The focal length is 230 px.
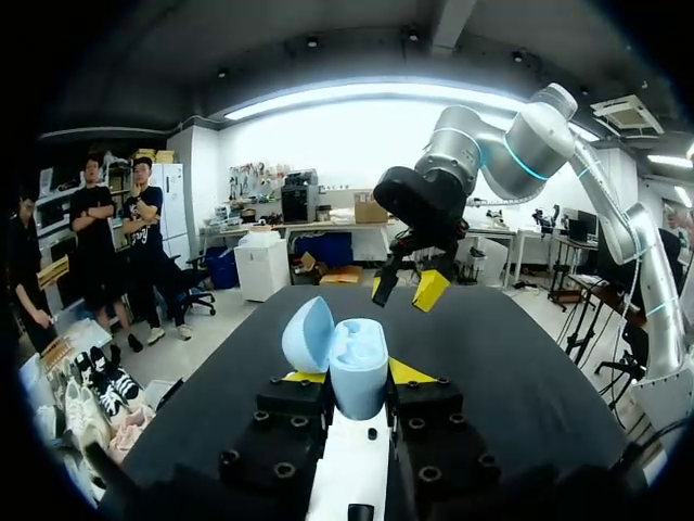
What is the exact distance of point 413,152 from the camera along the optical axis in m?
2.679

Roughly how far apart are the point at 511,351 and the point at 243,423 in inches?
18.05

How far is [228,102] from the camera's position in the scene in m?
2.189

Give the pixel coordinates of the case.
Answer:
[354,363]

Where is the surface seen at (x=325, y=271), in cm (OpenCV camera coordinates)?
(-43.3, -1.8, 266.5)

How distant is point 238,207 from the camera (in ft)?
10.288

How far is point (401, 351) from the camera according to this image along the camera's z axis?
387 millimetres

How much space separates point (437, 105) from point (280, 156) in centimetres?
237.7

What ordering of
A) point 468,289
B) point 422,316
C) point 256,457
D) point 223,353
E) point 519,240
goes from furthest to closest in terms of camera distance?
point 519,240, point 468,289, point 422,316, point 223,353, point 256,457

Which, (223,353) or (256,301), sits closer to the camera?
(223,353)

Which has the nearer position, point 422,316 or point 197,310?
point 422,316

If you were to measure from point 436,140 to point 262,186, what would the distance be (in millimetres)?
3366

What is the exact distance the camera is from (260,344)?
0.403 metres

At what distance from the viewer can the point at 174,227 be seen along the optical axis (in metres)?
2.350

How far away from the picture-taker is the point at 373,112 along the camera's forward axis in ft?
8.449

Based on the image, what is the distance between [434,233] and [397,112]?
10.341 feet

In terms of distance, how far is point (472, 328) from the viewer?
0.438 metres

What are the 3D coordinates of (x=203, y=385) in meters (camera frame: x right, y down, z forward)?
(-0.263, 0.185, 0.276)
